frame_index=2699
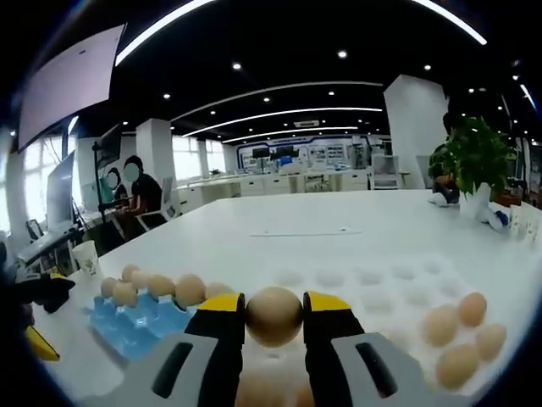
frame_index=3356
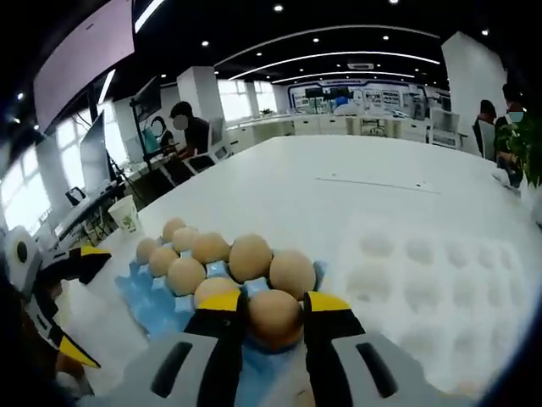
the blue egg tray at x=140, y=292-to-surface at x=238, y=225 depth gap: 134 mm.
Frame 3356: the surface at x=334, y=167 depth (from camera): 446 mm.
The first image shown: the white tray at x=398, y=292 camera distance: 153 mm.
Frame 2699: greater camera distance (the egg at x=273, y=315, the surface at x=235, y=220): The surface at x=235, y=220.
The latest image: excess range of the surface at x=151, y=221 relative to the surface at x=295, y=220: 92 mm.
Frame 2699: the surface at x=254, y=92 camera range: 3472 mm.
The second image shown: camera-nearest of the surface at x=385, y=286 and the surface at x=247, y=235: The surface at x=385, y=286.
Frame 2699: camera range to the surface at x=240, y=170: 5777 mm.
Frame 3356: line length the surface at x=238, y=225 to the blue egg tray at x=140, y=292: 187 mm.
